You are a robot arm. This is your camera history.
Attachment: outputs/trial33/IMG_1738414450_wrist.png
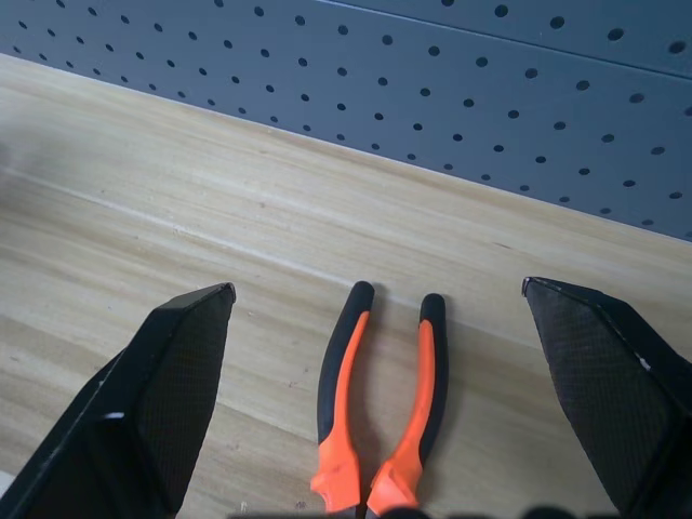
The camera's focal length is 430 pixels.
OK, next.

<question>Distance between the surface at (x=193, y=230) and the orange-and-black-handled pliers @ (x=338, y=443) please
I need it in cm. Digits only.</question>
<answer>14.2</answer>
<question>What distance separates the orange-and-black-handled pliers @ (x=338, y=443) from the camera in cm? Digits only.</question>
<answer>17.3</answer>
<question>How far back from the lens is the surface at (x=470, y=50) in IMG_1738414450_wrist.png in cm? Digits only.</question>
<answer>20.5</answer>
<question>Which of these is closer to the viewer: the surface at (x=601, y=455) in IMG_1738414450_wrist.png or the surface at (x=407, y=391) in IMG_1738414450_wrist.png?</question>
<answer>surface at (x=601, y=455) in IMG_1738414450_wrist.png</answer>
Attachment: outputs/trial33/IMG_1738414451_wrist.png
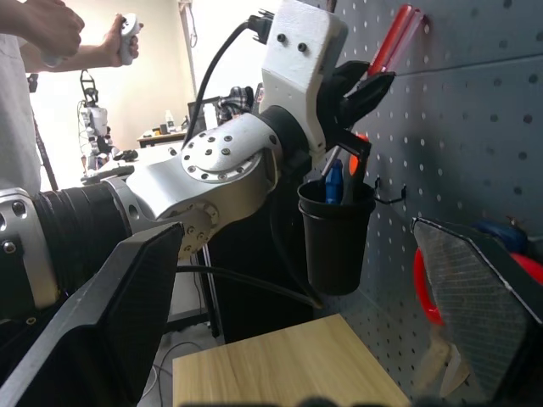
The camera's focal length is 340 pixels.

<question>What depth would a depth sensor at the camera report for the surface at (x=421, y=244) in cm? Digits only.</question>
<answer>10.3</answer>
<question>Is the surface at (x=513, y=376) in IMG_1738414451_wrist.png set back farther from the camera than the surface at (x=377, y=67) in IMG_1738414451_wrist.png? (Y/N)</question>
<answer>N</answer>
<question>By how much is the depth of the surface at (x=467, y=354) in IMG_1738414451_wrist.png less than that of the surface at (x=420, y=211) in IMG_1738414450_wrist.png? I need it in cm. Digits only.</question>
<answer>18.1</answer>
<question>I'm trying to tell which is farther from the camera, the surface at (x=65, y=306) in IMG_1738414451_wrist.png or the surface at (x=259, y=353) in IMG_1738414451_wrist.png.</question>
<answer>surface at (x=259, y=353) in IMG_1738414451_wrist.png</answer>
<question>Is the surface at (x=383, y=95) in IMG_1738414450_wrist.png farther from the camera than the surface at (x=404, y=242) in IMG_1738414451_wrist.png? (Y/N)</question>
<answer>N</answer>
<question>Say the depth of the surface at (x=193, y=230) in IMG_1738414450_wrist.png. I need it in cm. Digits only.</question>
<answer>24.3</answer>
